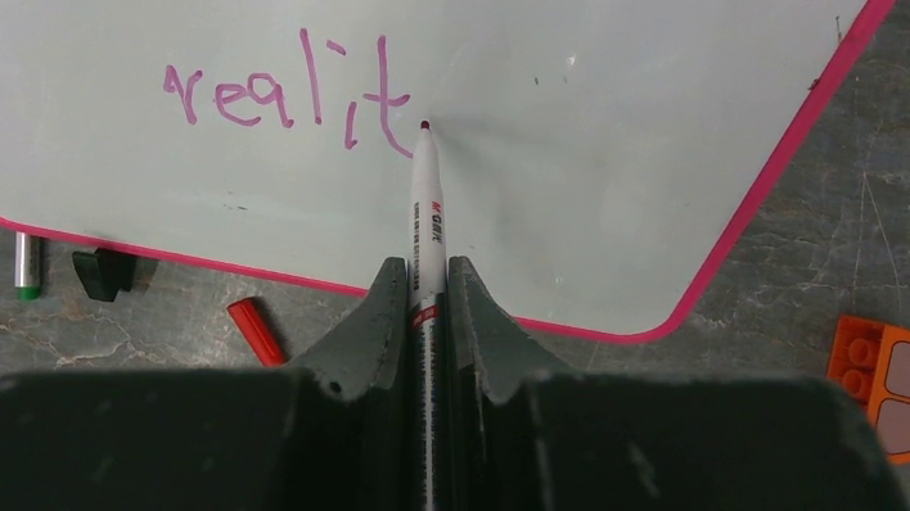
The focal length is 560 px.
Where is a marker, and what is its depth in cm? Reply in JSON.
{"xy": [28, 263], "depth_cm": 29.2}
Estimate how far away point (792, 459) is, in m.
0.031
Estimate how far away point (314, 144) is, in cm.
21.0
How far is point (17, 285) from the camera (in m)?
0.291
